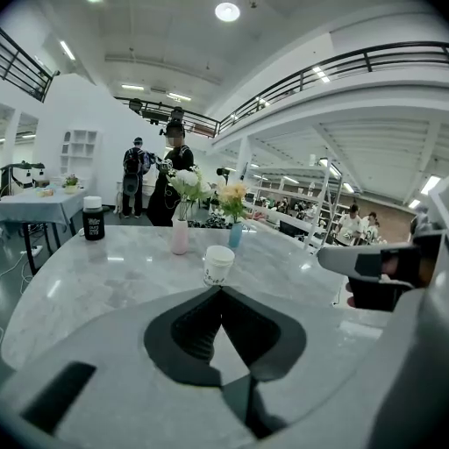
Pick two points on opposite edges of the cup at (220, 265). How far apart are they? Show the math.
Real span ≈ 6.7 cm
Endpoints: (203, 264), (230, 267)
Span in pixels = √((230 - 203)² + (267 - 264)²) = 27 px
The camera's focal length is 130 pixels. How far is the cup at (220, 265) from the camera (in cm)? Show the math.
Depth = focal length × real span / span in pixels = 130 × 6.7 / 27 = 32.3 cm
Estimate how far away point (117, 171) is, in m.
2.573
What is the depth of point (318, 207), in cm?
147.7
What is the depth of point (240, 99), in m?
3.737
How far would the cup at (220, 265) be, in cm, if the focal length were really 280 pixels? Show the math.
Depth = focal length × real span / span in pixels = 280 × 6.7 / 27 = 69.5 cm
